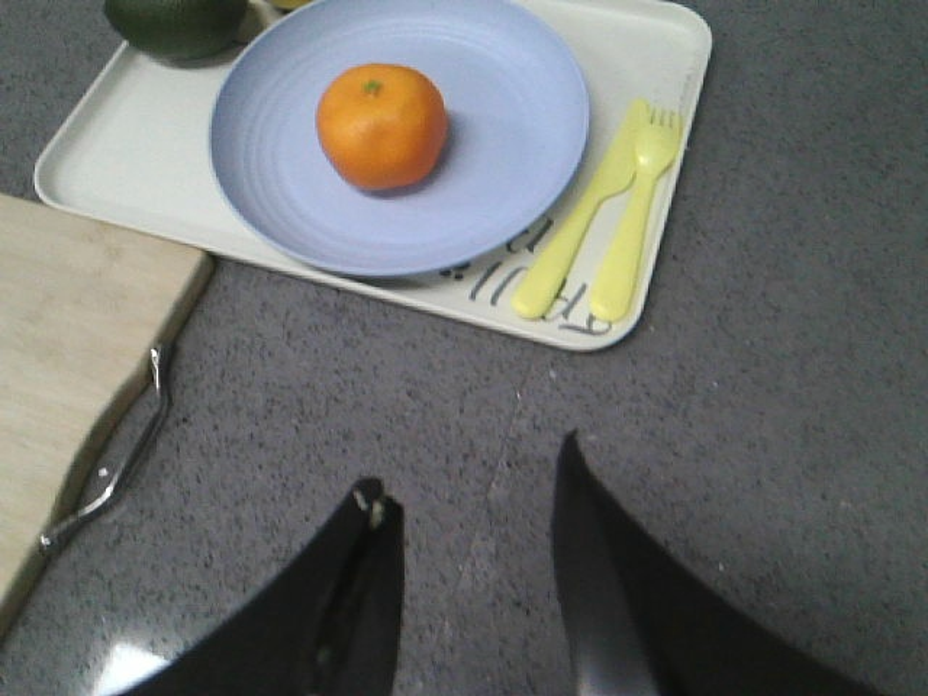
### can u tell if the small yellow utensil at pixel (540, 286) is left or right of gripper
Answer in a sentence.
I'm going with right.

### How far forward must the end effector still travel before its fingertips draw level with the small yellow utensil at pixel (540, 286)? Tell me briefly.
About 0.279 m, forward only.

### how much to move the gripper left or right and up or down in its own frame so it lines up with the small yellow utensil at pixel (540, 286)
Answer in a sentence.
Move the gripper 0.039 m right and 0.044 m down.

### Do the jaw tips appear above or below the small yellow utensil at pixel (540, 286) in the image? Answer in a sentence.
The jaw tips appear below the small yellow utensil at pixel (540, 286) in the image.

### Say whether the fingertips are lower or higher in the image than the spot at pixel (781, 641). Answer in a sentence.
The fingertips are higher in the image.

